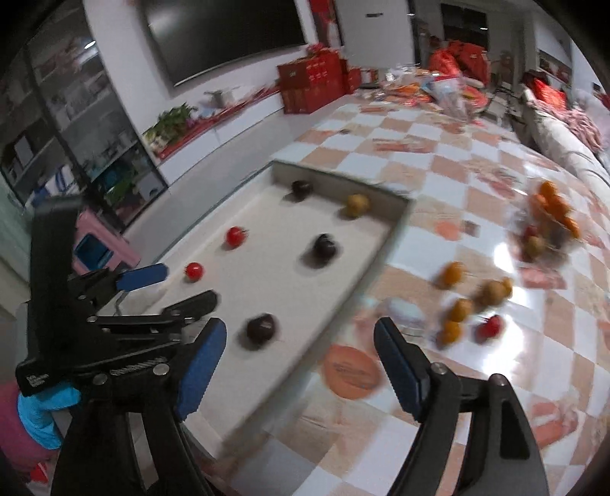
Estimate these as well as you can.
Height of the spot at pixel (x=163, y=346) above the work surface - 9 cm
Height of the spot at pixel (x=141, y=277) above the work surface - 6 cm
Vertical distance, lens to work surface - 19 cm
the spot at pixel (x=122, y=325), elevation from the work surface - 10 cm
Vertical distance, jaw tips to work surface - 7 cm
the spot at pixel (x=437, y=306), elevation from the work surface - 0 cm
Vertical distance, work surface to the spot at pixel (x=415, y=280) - 0 cm
